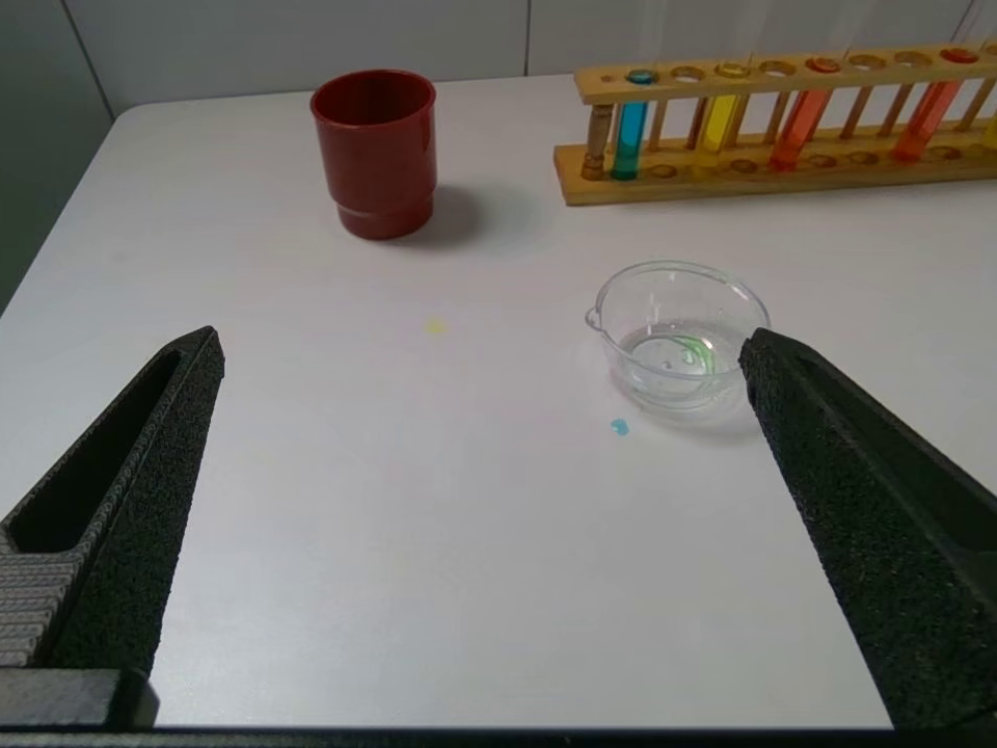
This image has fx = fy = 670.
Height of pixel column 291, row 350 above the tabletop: 0 inches
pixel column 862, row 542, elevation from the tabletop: 8 inches
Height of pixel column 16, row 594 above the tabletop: 9 inches
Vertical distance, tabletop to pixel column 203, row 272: 0 inches
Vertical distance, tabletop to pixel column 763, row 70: 3 inches
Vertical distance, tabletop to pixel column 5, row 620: 9 inches
